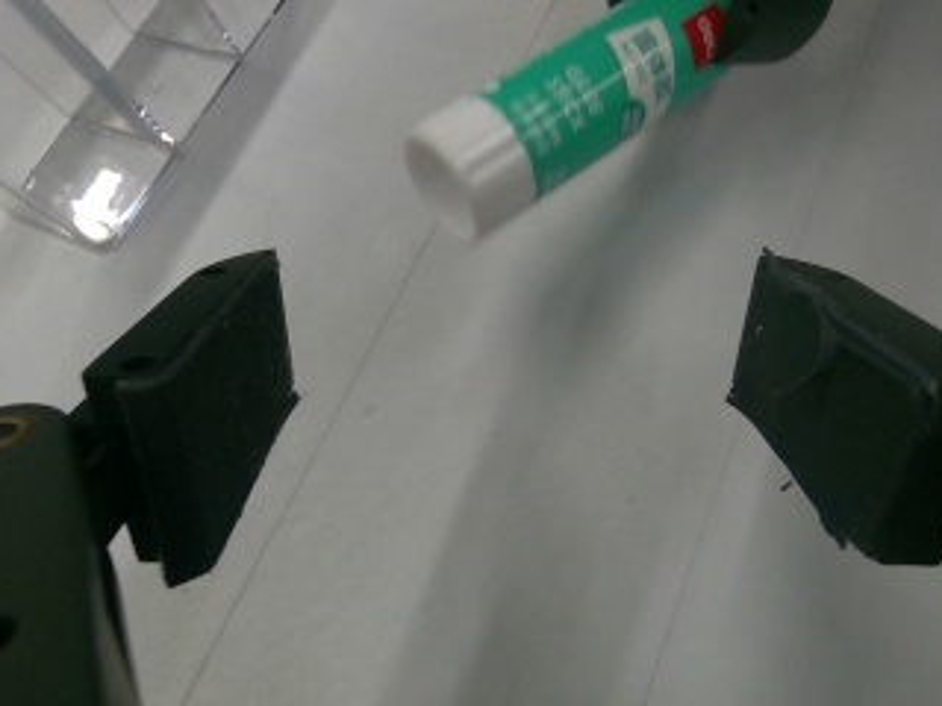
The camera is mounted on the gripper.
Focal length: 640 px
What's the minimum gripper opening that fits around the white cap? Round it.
2 centimetres.
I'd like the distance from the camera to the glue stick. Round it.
12 centimetres.
